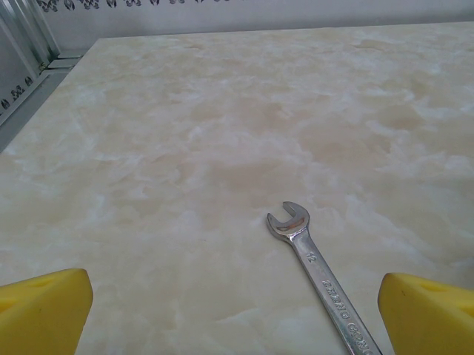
Does the end effector need a leftward or rightward shift to align with the wrench near x=318, y=276? -> right
how much further does the gripper need to advance to be level with the wrench near x=318, y=276
Answer in mm. -> 51 mm
